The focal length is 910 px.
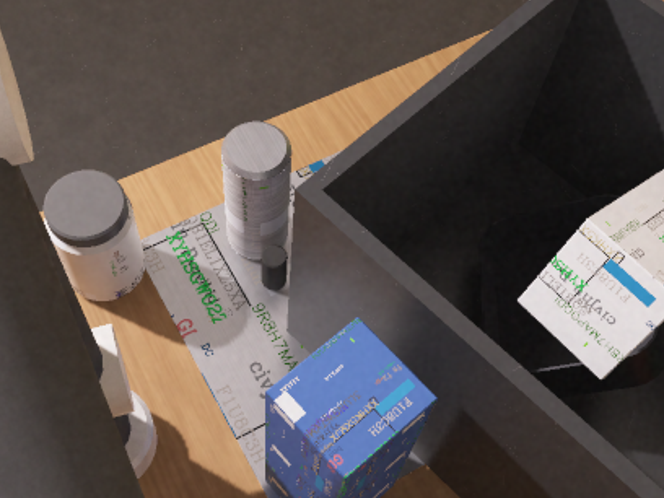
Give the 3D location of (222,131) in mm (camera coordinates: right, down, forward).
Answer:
(-234, -250, 1935)

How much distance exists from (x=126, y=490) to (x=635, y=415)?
1.764 feet

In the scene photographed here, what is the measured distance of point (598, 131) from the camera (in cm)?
77.3

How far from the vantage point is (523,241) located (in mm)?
788

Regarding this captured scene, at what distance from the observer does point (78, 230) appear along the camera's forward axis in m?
0.669

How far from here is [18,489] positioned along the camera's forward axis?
0.292 m

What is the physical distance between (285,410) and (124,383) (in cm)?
11.3

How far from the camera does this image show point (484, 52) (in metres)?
0.627

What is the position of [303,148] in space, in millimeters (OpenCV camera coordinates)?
(-27, -93, 849)

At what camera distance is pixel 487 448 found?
59.9cm

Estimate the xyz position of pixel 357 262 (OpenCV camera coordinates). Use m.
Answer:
(0.016, 0.009, 0.566)

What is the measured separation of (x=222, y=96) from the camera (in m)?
1.978

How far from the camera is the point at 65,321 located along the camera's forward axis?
30.6 centimetres

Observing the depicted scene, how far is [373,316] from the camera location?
0.600 meters
